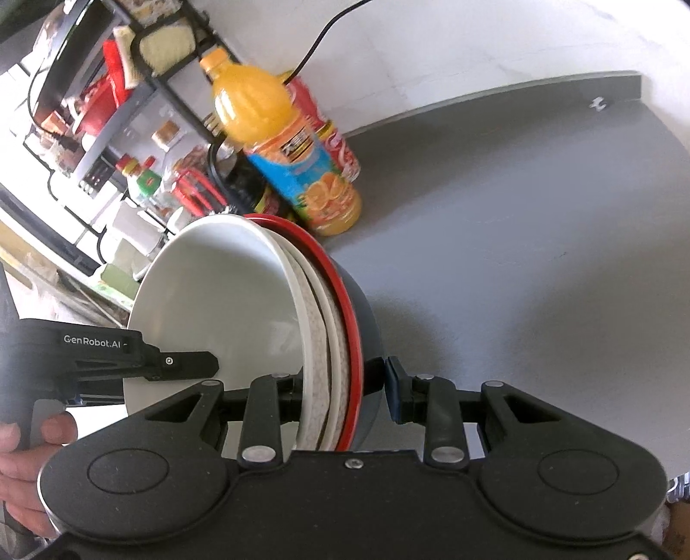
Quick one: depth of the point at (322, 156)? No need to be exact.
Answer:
359 mm
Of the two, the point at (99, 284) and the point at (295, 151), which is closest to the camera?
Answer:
the point at (295, 151)
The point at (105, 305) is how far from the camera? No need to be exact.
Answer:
1171 mm
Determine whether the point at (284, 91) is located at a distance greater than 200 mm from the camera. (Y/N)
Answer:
Y
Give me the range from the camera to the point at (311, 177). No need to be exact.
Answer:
360 mm
